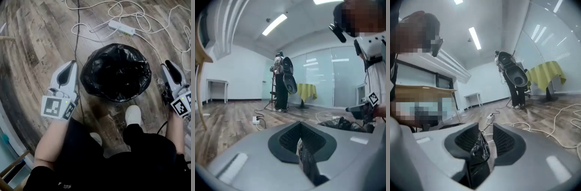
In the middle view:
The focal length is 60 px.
[request] Does the gap between the lens and the spot at (319,112) exceed 3 metres? True or false?
[reply] false
[request] Of the spot at (298,98) and the person at (279,84), which lies nearer to the camera?
[reply] the person at (279,84)
[request] Which object lies further away from the lens, the spot at (302,80) or the spot at (348,118)?
[reply] the spot at (302,80)
[request] Measure the person at (279,84) to the spot at (348,118), straight line. I need it in meters.
[reply] 1.60 metres
[request] Is the spot at (318,52) or the spot at (341,103) the nearer one?
[reply] the spot at (341,103)
[request] What's the camera depth reading for the spot at (325,55)? I need it in meters.
[reply] 1.68 metres
[request] Can you estimate how far the spot at (318,52) is from the spot at (319,112)? I need it in meters.
[reply] 2.41 metres
